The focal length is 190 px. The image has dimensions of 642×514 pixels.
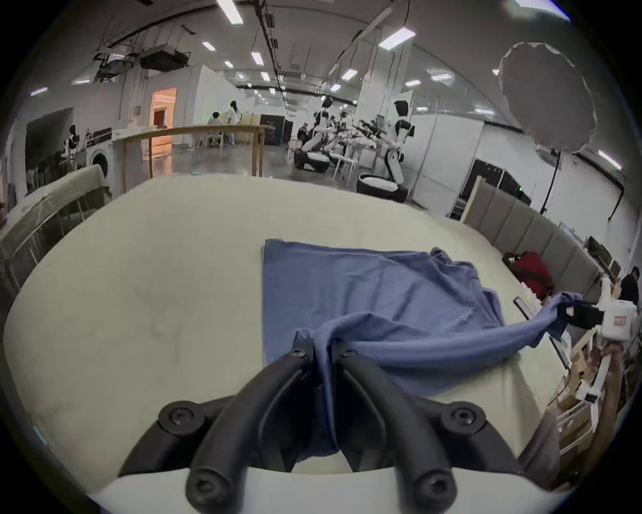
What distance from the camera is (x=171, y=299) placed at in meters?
0.232

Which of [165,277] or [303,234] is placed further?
[303,234]

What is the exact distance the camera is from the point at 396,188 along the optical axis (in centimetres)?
232.4

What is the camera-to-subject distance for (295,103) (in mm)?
5991

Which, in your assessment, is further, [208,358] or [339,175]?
[339,175]

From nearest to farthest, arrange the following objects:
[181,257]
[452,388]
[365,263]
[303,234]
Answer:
1. [452,388]
2. [181,257]
3. [365,263]
4. [303,234]

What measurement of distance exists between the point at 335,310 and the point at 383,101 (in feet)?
20.877

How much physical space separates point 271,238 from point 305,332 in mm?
231

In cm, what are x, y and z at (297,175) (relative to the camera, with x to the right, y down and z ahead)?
(-40.8, -140.3, 305.5)

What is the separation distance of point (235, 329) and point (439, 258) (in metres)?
0.541

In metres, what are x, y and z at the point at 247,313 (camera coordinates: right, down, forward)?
(-0.106, 0.081, 0.253)

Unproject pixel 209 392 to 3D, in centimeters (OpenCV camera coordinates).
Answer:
(-12.2, 14.8, 15.0)

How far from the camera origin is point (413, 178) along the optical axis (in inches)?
123.66

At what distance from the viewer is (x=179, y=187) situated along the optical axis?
0.629 m

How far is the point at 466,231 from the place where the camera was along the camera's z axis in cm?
93.9

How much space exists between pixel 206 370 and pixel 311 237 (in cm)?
37.0

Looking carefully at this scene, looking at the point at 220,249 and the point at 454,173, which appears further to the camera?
the point at 454,173

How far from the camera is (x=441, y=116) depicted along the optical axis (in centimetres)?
221.5

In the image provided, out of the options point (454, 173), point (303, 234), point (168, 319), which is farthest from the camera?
point (454, 173)

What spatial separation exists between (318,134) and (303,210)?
3.339 m

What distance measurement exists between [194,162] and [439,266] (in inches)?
187.37

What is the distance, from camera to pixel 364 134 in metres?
2.298

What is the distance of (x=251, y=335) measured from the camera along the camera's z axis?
0.227 metres
